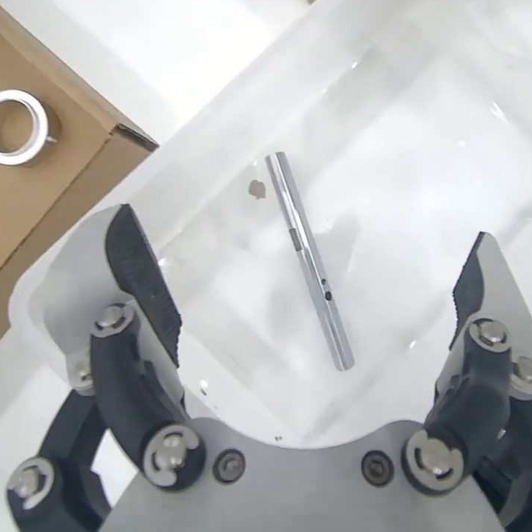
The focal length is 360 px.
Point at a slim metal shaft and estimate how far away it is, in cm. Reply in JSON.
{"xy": [307, 260], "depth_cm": 24.2}
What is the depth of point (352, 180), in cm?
24.9
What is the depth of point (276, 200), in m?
0.246
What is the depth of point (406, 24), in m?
0.254
